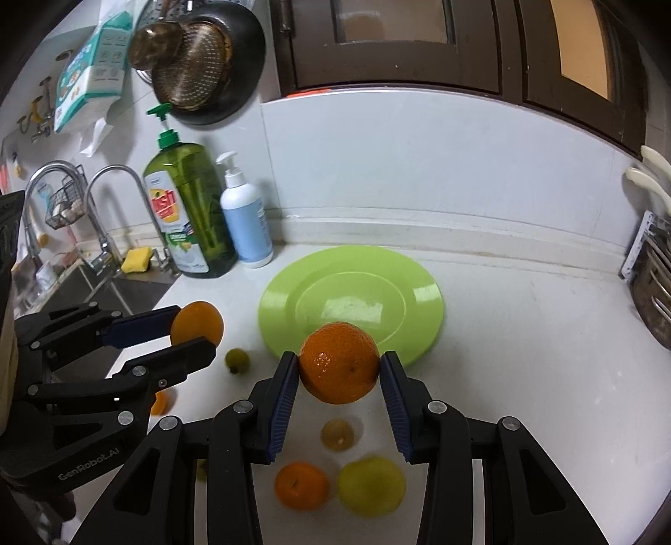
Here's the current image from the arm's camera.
- the point at column 420, row 432–the point at column 550, row 237 distance (inches): 17.5
- depth reading for the sink (inches): 17.4
